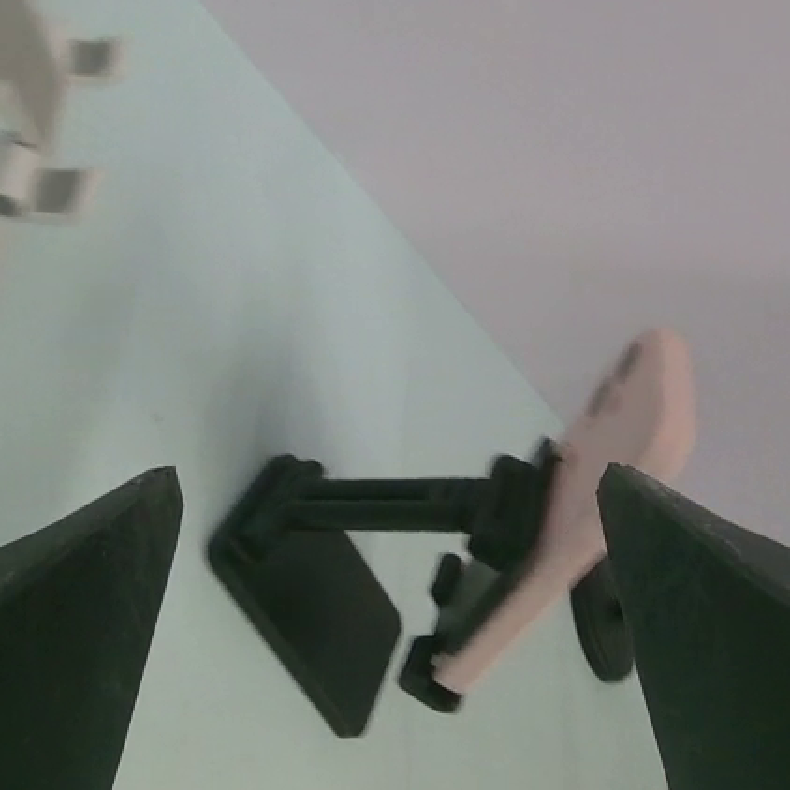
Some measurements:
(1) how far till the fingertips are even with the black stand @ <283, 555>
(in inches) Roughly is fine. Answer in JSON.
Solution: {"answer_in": 2}
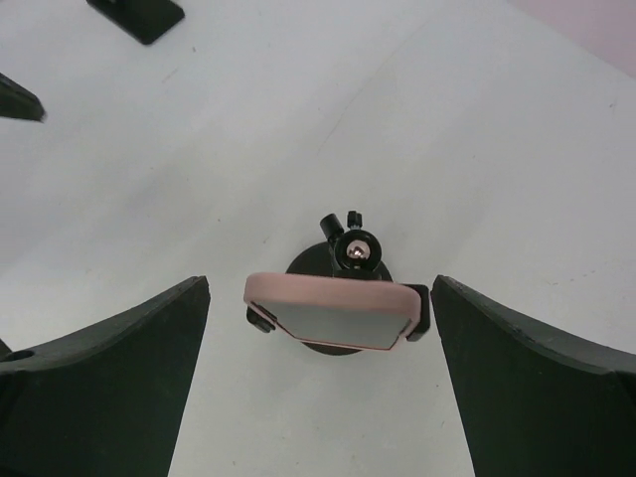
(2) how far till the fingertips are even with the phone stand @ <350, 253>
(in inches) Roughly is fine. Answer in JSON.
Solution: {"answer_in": 2}
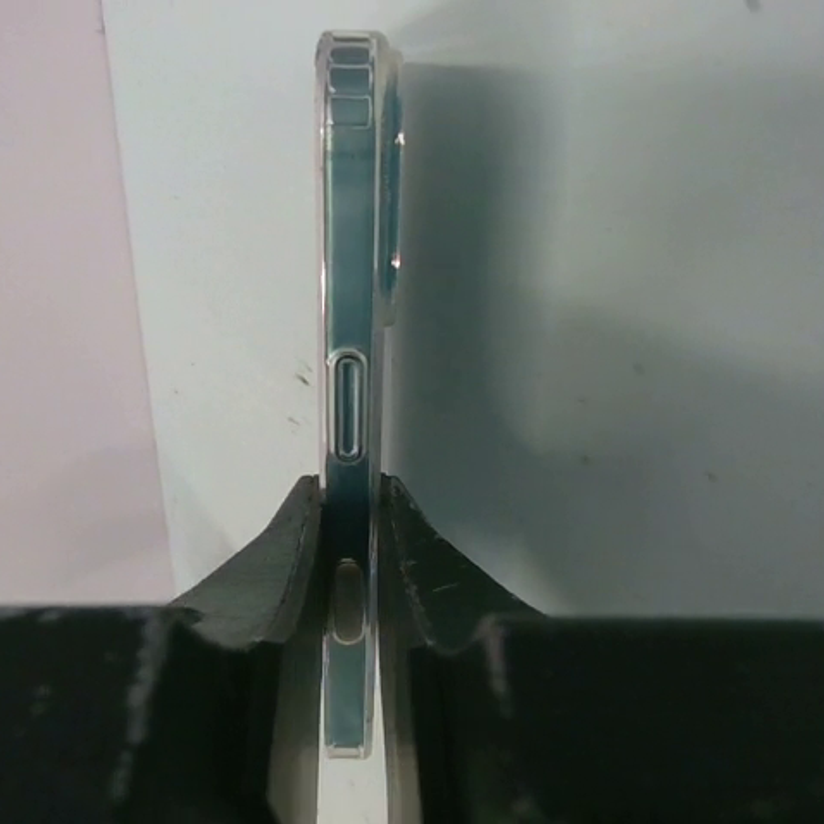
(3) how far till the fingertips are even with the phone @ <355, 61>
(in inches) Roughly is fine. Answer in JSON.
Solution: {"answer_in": 1}
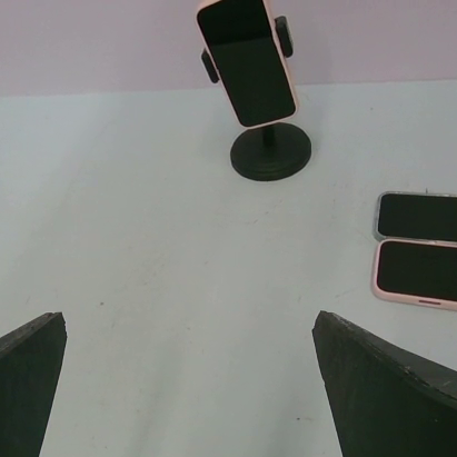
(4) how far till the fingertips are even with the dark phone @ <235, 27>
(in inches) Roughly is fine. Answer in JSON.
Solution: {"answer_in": 15}
